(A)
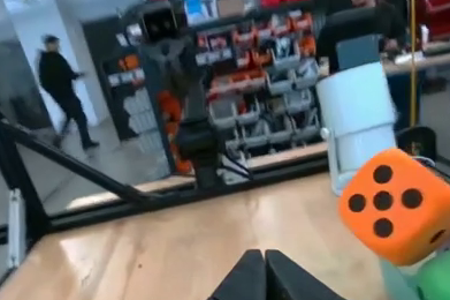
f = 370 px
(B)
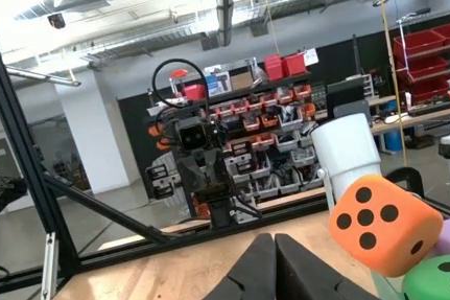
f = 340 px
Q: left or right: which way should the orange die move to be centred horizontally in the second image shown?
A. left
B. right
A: A
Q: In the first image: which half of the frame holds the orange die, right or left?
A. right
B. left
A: A
